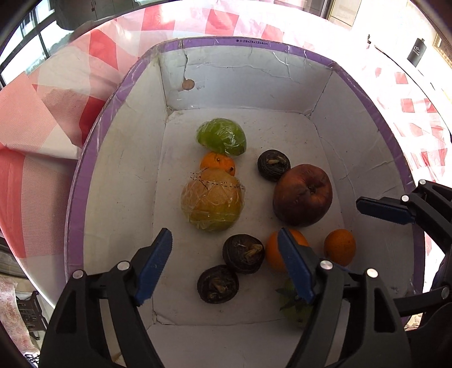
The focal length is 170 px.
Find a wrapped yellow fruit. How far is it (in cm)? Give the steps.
Pixel: (212, 199)
Opposite edges: (194, 225), (231, 175)
Size in the image = sqrt((231 - 194)^2 + (225 - 175)^2) = 62 px
True size: about 5.9 cm
Distance = focal length * true size / size in the image = 170 * 5.9 / 62 = 16.2 cm
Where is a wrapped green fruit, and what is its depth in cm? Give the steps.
Pixel: (222, 136)
Opposite edges: (196, 130), (246, 141)
Size in the image = sqrt((246 - 196)^2 + (141 - 130)^2) = 51 px
True size: about 5.7 cm
Distance = focal length * true size / size in the image = 170 * 5.7 / 51 = 19.0 cm
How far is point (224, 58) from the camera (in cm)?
18.1
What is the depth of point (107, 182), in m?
0.104
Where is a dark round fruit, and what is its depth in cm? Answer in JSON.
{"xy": [243, 253], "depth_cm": 15.0}
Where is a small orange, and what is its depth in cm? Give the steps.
Pixel: (217, 163)
Opposite edges: (201, 159), (235, 166)
Size in the image = sqrt((235 - 201)^2 + (166 - 159)^2) = 35 px
True size: about 3.6 cm
Distance = focal length * true size / size in the image = 170 * 3.6 / 35 = 17.5 cm
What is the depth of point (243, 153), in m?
0.223
